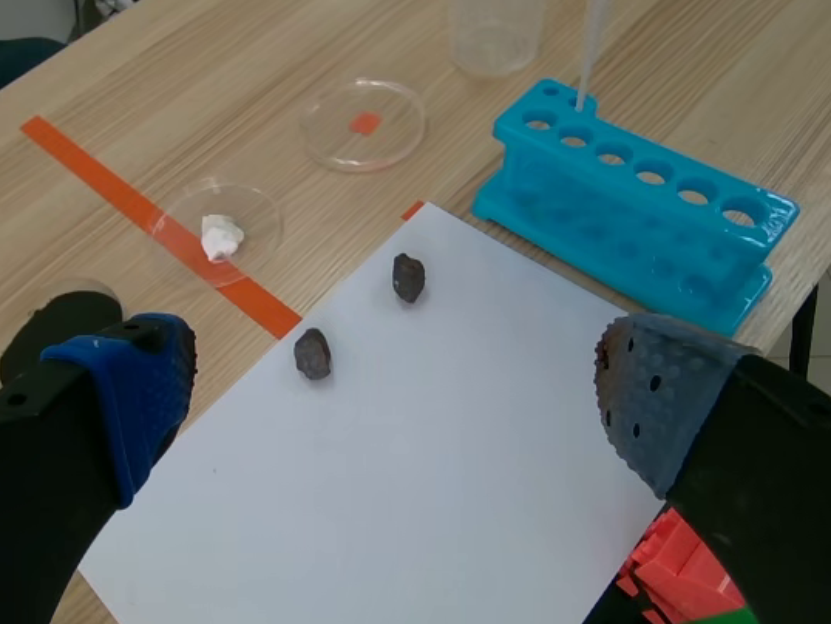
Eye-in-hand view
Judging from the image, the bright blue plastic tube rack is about 0.17 m long.
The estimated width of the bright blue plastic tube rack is 0.08 m.
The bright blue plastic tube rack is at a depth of 0.32 m.
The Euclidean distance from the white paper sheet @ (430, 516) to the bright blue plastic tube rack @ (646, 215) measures 0.20 m.
